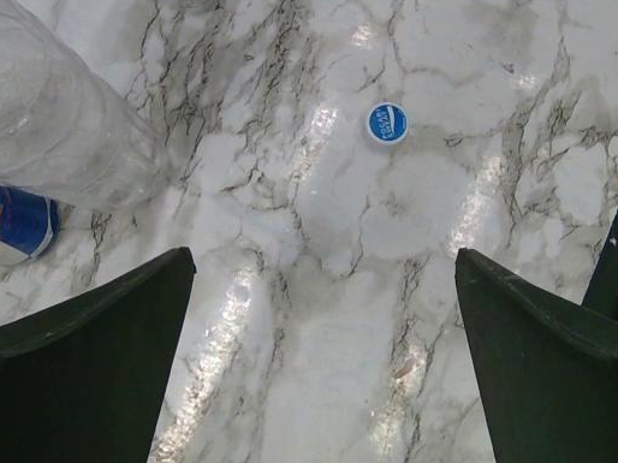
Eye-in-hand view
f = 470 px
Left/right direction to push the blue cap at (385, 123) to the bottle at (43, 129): left.
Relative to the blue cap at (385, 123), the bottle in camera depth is closer.
